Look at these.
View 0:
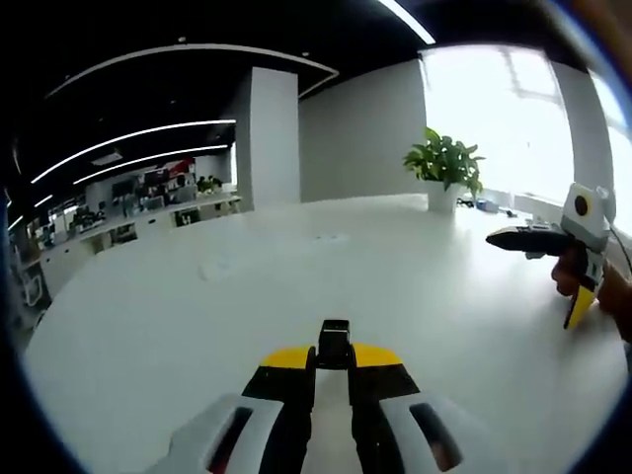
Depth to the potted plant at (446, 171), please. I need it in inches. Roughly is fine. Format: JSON {"estimate_in": 26}
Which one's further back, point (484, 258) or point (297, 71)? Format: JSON {"estimate": "point (297, 71)"}
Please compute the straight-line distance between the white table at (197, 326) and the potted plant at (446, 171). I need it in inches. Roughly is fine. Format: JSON {"estimate_in": 34}
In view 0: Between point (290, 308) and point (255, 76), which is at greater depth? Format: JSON {"estimate": "point (255, 76)"}
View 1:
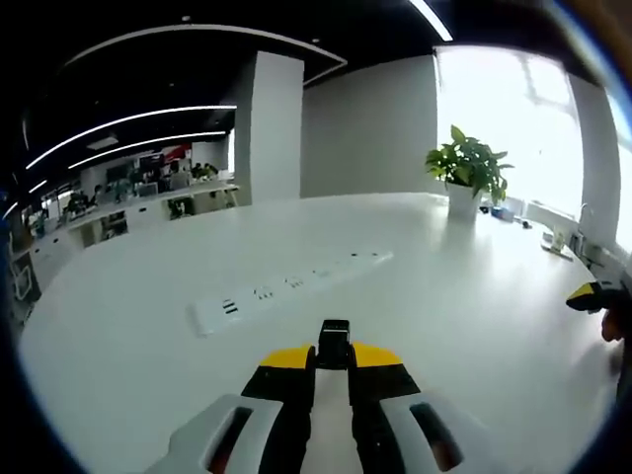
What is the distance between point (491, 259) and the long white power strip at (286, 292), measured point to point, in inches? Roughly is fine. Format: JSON {"estimate_in": 16}
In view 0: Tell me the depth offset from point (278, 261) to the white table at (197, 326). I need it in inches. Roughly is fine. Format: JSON {"estimate_in": -6}
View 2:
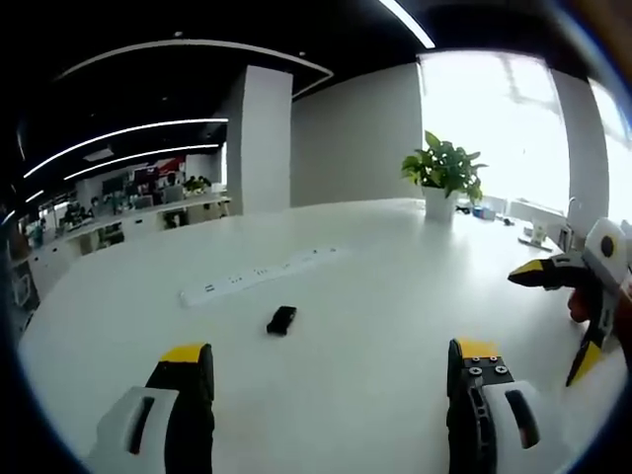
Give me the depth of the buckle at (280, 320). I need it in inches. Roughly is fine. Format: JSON {"estimate_in": 8}
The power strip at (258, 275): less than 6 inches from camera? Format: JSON {"estimate": false}
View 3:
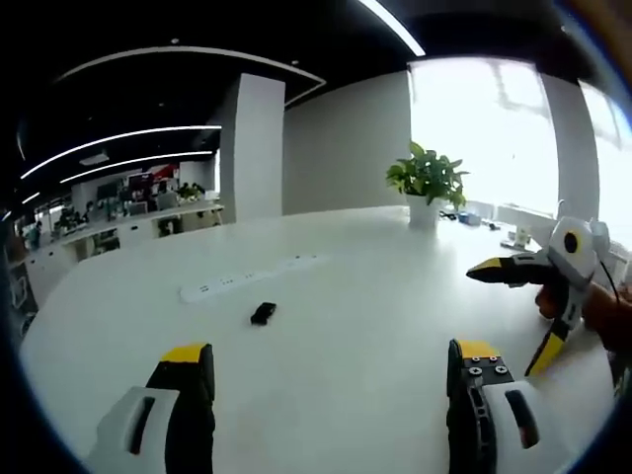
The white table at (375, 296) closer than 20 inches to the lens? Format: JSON {"estimate": true}
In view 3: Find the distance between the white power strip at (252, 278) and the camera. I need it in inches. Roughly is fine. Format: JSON {"estimate_in": 13}
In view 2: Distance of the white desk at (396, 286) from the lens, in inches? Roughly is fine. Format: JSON {"estimate_in": 11}
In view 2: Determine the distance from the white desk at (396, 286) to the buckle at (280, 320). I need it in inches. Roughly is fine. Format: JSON {"estimate_in": 6}
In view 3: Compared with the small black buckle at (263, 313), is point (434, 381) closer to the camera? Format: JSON {"estimate": true}
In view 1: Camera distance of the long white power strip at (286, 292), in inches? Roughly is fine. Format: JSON {"estimate_in": 9}
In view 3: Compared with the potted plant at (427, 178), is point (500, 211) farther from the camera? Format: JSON {"estimate": true}
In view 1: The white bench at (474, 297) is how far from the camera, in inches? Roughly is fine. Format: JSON {"estimate_in": 9}
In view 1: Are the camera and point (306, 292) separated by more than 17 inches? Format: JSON {"estimate": false}
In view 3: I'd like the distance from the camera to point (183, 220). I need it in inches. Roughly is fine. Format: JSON {"estimate_in": 136}
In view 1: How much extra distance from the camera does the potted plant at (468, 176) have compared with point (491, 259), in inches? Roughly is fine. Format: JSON {"estimate_in": 9}
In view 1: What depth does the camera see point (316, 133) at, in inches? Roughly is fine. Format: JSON {"estimate_in": 116}
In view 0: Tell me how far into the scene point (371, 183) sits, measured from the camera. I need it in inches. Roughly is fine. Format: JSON {"estimate_in": 103}
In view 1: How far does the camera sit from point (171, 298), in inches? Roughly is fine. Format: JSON {"estimate_in": 8}
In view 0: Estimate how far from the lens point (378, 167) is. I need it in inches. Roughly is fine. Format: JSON {"estimate_in": 97}
